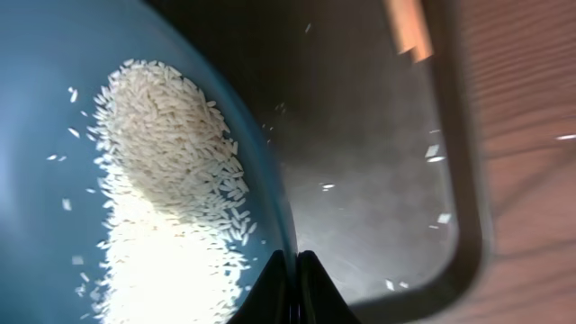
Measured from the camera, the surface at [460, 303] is 18.5 cm away.
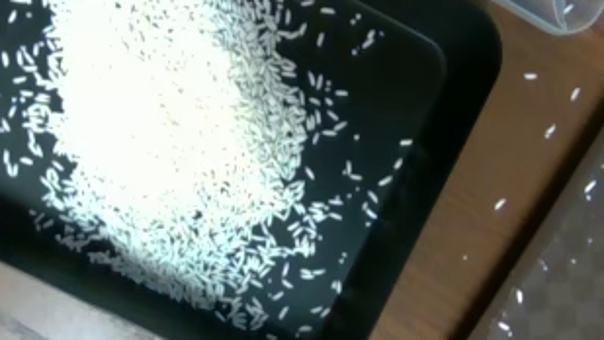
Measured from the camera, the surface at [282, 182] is 30.4 cm away.
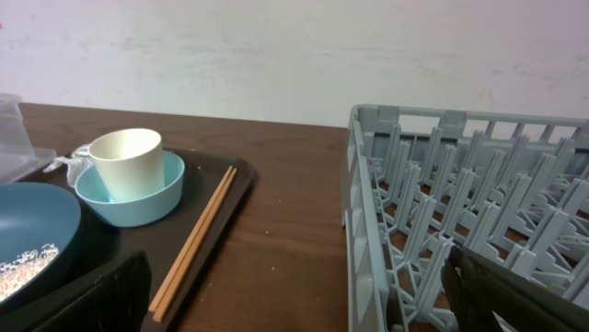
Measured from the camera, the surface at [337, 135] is 58.6 cm away.
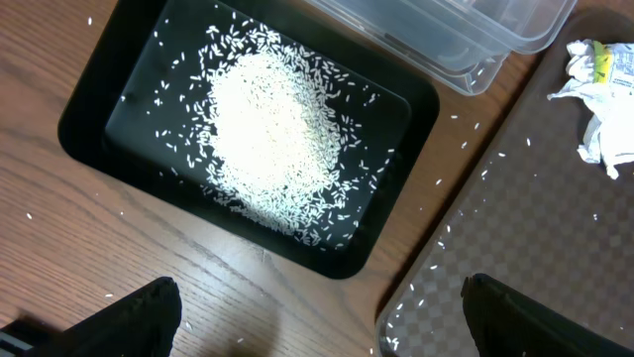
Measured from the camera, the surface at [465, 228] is 31.5 cm away.
